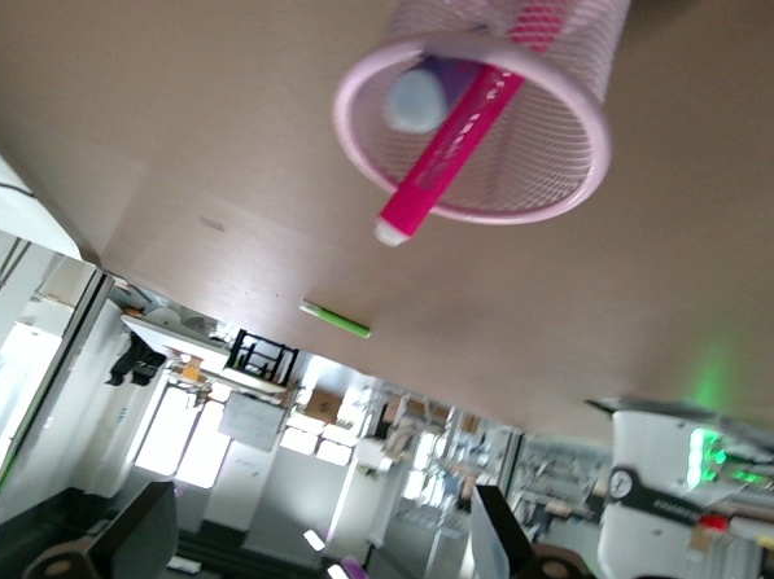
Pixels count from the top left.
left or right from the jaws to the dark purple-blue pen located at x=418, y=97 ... Right.
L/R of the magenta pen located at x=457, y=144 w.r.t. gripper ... Right.
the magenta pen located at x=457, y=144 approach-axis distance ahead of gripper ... 1.1 in.
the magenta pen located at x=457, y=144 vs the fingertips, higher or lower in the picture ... Higher.
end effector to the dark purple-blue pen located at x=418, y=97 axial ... 0.4 in.
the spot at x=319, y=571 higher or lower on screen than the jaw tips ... Lower.
